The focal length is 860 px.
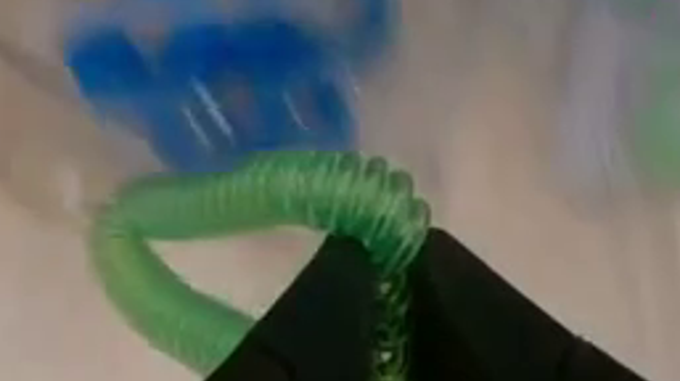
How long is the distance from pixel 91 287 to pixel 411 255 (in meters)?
0.17

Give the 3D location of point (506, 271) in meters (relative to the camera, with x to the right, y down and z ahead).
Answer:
(0.046, 0.022, 0.248)

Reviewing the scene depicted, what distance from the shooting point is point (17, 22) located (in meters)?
0.30

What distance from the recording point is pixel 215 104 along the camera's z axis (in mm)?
259

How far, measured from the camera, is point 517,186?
261 mm

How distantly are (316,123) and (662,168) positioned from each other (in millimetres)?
105

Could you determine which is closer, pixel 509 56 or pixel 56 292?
pixel 56 292

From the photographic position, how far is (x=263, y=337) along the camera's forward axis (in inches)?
2.96

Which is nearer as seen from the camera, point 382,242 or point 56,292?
point 382,242

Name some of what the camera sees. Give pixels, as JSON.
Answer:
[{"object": "green keychain", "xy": [273, 215]}]

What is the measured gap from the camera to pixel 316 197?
0.10m

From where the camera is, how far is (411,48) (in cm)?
28.8

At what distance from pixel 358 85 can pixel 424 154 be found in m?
0.03

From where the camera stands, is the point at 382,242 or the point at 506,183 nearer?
the point at 382,242

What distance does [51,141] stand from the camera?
0.889 ft

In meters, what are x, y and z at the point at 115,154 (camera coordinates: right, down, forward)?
(-0.072, -0.011, 0.269)

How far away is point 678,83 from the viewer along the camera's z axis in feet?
0.92

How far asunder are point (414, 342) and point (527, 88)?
211 millimetres
